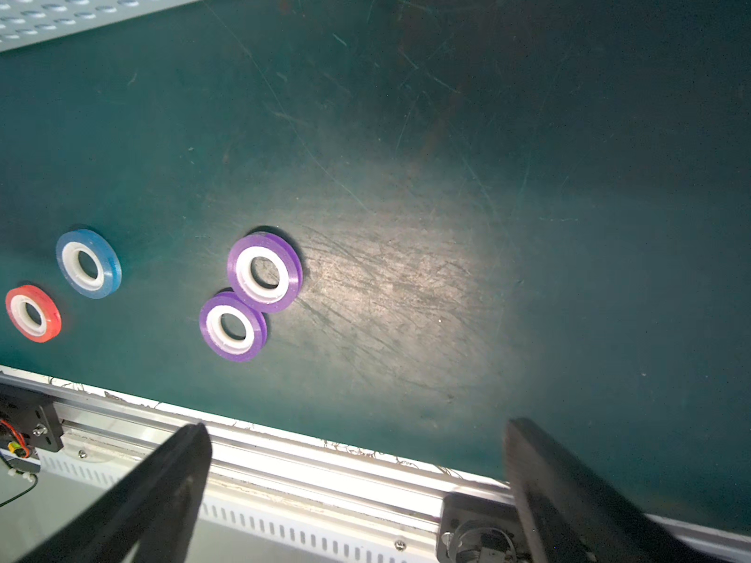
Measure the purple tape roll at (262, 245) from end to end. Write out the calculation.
Real span ≈ 5.3 cm
Endpoints: (247, 236), (283, 309)
Span in pixels = √((283 − 247)² + (309 − 236)²) = 81 px
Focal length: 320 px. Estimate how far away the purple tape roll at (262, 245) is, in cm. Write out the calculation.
Distance = focal length × real span ÷ span in pixels = 320 × 5.3 ÷ 81 = 20.9 cm
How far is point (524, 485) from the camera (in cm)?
8.9
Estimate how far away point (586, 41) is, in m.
0.146
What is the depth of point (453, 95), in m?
0.165
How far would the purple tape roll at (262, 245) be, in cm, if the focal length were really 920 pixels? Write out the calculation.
Distance = focal length × real span ÷ span in pixels = 920 × 5.3 ÷ 81 = 60.2 cm
